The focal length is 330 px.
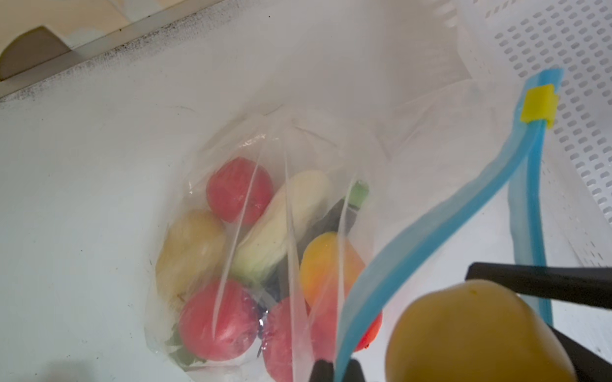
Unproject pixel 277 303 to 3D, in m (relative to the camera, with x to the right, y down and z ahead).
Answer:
(-0.022, 0.088, 0.281)

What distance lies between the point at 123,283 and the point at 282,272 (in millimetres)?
187

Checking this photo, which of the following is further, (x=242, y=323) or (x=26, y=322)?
(x=26, y=322)

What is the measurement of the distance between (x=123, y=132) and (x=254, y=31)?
0.18 m

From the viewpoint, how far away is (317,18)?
0.38m

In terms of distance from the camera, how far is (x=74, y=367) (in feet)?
1.19

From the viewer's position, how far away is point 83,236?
0.39 m

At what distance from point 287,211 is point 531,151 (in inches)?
8.53

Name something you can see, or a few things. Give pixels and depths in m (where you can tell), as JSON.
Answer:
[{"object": "zipper", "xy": [423, 228]}, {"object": "yellow slider", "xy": [538, 104], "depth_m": 0.115}, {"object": "dark eggplant", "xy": [329, 217]}, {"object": "cabbage", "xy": [282, 224], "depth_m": 0.303}, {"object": "white table", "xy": [70, 203], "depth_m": 0.394}]

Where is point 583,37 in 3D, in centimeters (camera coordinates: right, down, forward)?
(29.8, -15.5, 32.3)

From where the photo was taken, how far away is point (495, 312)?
9.5cm

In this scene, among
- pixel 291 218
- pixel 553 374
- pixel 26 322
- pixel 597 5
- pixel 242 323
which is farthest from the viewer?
pixel 26 322

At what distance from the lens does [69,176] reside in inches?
15.73

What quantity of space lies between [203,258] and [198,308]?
44 millimetres

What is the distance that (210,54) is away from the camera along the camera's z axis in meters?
0.40

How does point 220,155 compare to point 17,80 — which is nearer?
point 220,155

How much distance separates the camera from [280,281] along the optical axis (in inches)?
11.46

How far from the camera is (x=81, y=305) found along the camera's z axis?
372mm
